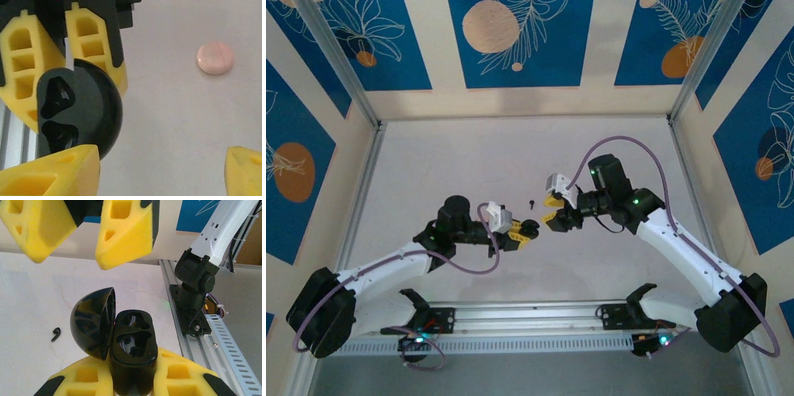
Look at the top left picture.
Input: Quick check: fingertips to the pale pink round case at (216, 59), along the approach axis, how far? A rough figure will do.
Output: Roughly 263 mm.
Input: hand lined up w/ the pale pink round case at (216, 59) to within 50 mm? (Y/N)
Output: N.
